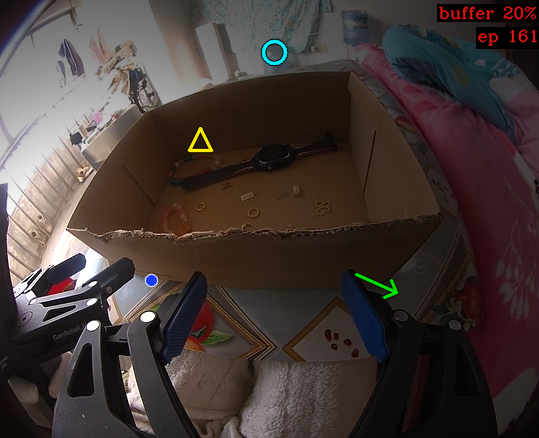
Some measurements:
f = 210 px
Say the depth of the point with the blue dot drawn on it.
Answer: 0.206 m
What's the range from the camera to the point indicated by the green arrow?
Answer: 0.153 m
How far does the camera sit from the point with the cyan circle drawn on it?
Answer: 1.404 m
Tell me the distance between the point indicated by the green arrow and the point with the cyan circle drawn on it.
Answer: 2.028 m
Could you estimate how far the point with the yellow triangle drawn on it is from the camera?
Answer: 0.287 m
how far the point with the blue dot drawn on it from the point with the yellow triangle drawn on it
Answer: 0.214 m
